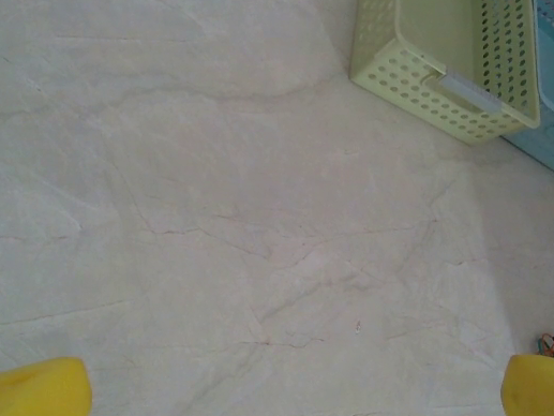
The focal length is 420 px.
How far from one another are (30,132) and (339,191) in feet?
0.83

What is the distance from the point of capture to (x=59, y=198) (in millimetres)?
285

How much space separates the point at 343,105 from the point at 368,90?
0.138ft

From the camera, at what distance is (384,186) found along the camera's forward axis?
42.6 centimetres

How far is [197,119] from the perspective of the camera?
349 mm

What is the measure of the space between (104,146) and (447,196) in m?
0.35

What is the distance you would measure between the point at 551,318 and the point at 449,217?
19.7 centimetres

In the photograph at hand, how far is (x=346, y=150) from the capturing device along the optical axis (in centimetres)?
41.5

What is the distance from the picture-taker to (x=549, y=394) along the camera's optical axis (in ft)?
0.25

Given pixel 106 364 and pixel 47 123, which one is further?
pixel 47 123

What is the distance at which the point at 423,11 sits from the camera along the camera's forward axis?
0.53m

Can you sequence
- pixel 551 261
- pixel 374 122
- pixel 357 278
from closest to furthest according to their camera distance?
pixel 357 278
pixel 374 122
pixel 551 261

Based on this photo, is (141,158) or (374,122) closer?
(141,158)

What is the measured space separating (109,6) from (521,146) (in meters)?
0.52

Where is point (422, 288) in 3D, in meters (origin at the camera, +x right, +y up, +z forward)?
(0.146, -0.081, 0.413)

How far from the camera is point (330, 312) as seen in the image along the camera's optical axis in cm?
35.6

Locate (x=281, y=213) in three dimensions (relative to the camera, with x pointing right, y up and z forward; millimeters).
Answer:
(4, -5, 361)

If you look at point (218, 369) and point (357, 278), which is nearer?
point (218, 369)

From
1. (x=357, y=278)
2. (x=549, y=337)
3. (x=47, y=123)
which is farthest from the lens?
(x=549, y=337)

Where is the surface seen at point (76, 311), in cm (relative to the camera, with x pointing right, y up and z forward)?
(-12.8, -6.6, 27.1)

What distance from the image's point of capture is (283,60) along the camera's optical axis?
407 millimetres

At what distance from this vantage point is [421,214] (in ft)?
1.44

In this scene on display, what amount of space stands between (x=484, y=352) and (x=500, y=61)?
0.35 metres
